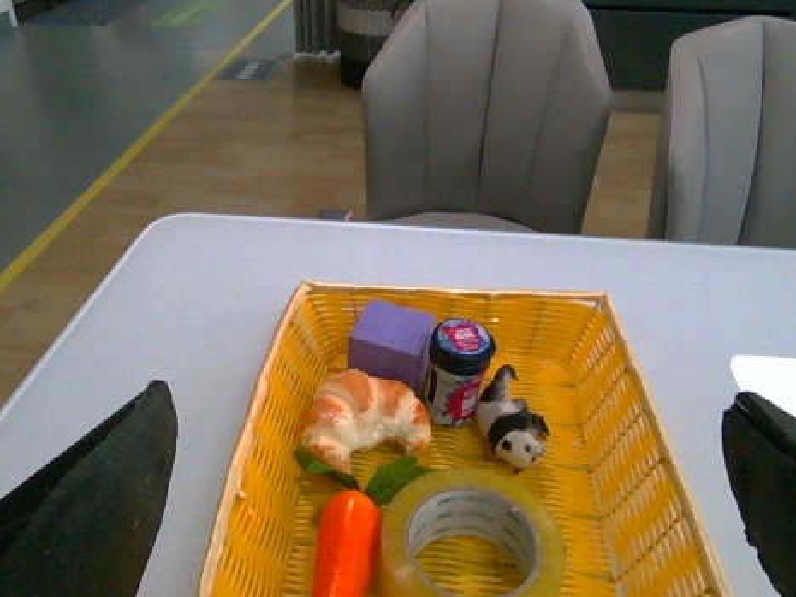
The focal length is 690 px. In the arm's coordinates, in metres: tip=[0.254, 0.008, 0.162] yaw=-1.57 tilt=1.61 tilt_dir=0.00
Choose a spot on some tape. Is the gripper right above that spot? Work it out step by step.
Tape: pixel (471, 568)
Spot straight below the gripper: below the image
Offset right in the image ≈ 0.062 m
Offset up in the image ≈ 0.222 m
Image right, in the arm's axes = (cos(yaw), sin(yaw)) = (cos(-1.57), sin(-1.57)) = (0.001, -1.000)
Image up, in the arm's axes = (-sin(yaw), cos(yaw)) = (1.000, 0.001)
Move = offset right × image right + offset up × image up = 0.062 × (0.001, -1.000) + 0.222 × (1.000, 0.001) = (0.222, -0.062) m
Target = tip + move = (0.254, 0.008) + (0.222, -0.062) = (0.476, -0.054) m
Distance to move = √(0.222² + (-0.062)²) = 0.230 m
Lined up (within 0.02 m)? 0.230 ≥ 0.02, so no
